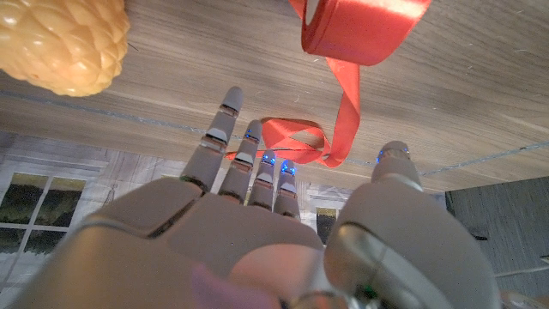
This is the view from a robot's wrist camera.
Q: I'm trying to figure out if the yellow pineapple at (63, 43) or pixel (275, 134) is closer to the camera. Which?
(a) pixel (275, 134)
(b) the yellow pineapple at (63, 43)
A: (b)
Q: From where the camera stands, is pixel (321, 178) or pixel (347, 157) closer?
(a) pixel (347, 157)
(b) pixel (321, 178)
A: (a)
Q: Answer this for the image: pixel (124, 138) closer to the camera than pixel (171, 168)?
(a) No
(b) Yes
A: (b)
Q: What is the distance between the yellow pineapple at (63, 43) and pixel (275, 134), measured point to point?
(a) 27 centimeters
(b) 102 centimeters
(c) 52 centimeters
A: (a)
